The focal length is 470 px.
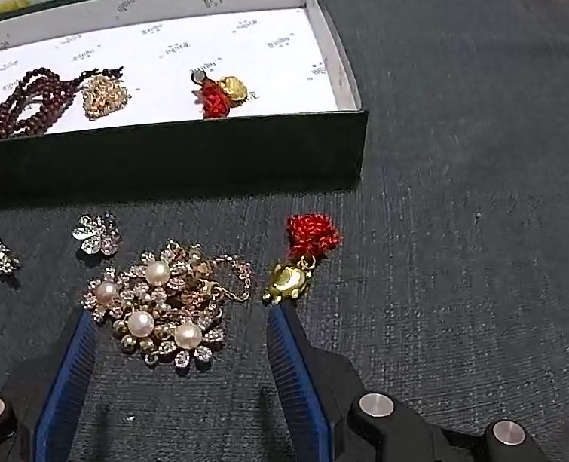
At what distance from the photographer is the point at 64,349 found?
87 mm

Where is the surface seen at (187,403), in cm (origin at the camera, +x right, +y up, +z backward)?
(-3.0, -5.7, -14.2)

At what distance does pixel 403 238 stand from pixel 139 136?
0.119 m

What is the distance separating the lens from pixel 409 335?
0.519 feet

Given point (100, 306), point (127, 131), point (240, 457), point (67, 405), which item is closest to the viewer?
point (67, 405)

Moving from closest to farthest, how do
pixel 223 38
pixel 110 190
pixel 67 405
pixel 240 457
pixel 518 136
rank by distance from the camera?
pixel 67 405 < pixel 240 457 < pixel 110 190 < pixel 518 136 < pixel 223 38

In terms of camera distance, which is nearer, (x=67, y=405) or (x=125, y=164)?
(x=67, y=405)

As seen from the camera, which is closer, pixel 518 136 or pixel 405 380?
pixel 405 380

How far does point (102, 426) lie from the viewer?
0.441 feet

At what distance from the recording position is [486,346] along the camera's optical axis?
0.503 ft

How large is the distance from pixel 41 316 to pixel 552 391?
19.6 centimetres

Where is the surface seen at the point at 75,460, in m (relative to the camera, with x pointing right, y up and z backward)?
(-0.063, -0.076, -0.125)

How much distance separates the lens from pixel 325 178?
0.694 ft

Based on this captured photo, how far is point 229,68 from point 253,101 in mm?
43

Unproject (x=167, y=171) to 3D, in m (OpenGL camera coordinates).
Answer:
(-0.052, 0.027, -0.202)

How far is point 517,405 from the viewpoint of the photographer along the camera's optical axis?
0.450 feet

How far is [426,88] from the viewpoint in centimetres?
26.5

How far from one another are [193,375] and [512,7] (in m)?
0.448

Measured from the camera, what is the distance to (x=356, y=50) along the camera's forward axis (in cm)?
30.1

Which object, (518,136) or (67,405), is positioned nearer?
(67,405)

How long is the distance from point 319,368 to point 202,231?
0.374ft

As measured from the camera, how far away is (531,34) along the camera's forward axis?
33.3 cm

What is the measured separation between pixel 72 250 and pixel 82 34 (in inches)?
9.68
